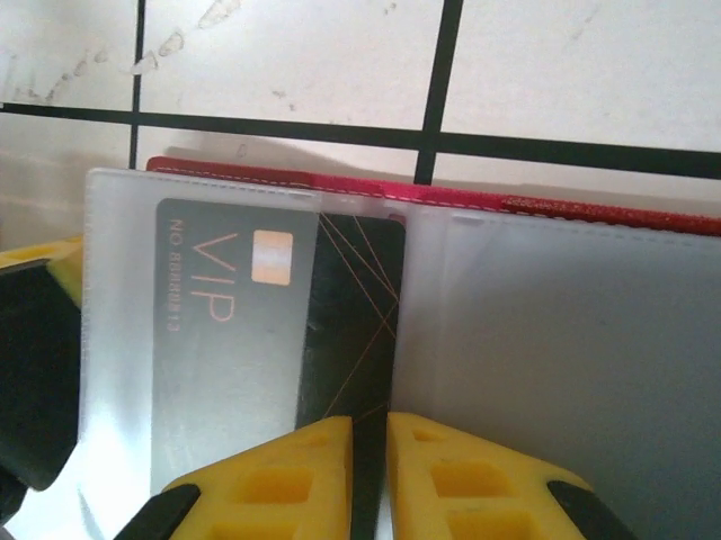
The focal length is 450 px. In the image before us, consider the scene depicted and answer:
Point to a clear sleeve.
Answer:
[114, 338]

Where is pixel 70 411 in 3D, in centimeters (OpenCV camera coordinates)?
(-7.6, 3.6, 11.5)

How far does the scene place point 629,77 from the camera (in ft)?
0.231

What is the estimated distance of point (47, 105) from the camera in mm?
164

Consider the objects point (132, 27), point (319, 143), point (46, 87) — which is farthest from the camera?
point (46, 87)

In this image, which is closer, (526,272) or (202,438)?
(526,272)

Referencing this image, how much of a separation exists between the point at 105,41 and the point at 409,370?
0.469 ft

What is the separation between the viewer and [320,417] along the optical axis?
0.095 meters

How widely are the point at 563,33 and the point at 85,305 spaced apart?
0.400 ft

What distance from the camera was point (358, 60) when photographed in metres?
0.095

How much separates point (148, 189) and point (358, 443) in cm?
7.4

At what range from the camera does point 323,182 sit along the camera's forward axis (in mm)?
99

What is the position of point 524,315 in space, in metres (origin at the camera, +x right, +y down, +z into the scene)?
(0.029, 0.007, 0.077)

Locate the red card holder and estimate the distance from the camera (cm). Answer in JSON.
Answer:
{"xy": [563, 203], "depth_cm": 7.6}

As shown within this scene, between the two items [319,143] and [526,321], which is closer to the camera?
[526,321]

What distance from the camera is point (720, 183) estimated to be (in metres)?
0.066

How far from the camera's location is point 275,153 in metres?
0.110

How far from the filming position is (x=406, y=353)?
0.287 ft
